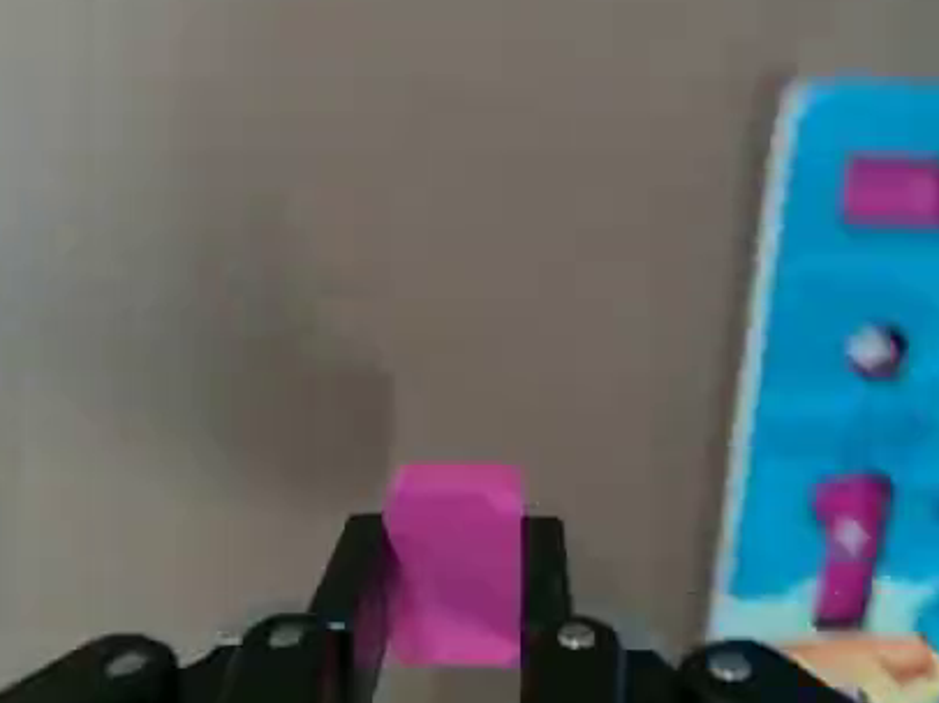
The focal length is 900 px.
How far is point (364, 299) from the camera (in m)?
0.188
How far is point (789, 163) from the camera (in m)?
0.176
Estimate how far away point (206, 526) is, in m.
0.199
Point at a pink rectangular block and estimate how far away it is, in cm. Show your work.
Location: (452, 516)
Edges: (454, 465), (454, 664)
Span in the image = 664 - 465 = 199 px
Physical span ~ 3.4 cm
Distance = focal length * physical span / span in the image = 900 * 3.4 / 199 = 15.4 cm
